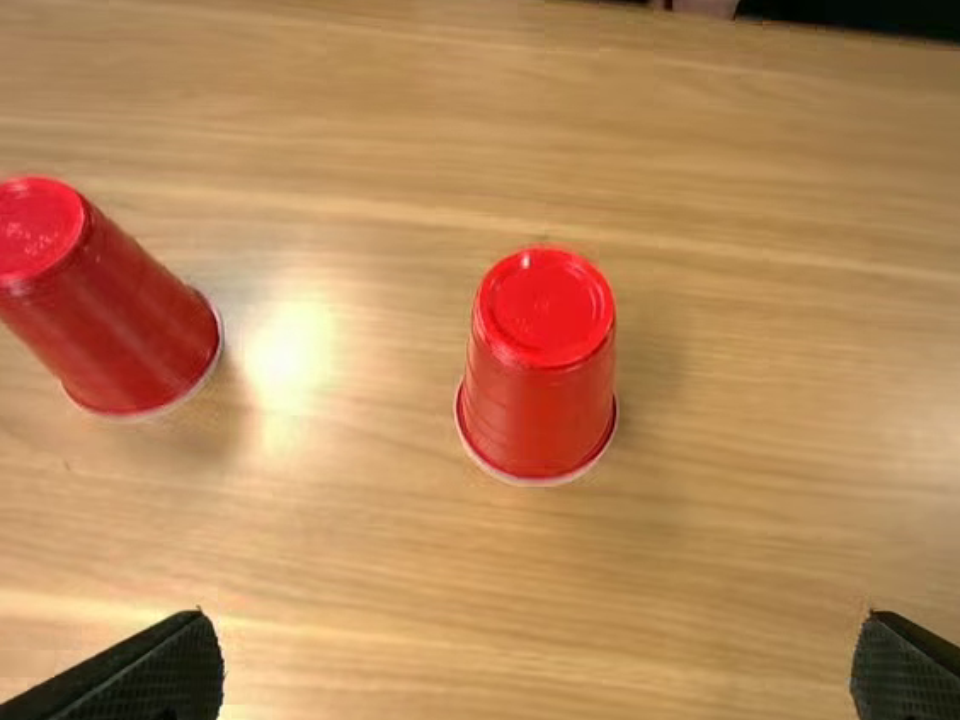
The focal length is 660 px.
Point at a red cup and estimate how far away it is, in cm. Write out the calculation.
Location: (130, 341)
Opposite edges: (39, 357), (135, 242)
Size in the image = sqrt((135 - 39)**2 + (357 - 242)**2) = 150 px
True size ~ 7.8 cm
Depth = focal length * true size / size in the image = 660 * 7.8 / 150 = 34.3 cm
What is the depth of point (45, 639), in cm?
33.4
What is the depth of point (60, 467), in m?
0.370
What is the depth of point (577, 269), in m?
0.300
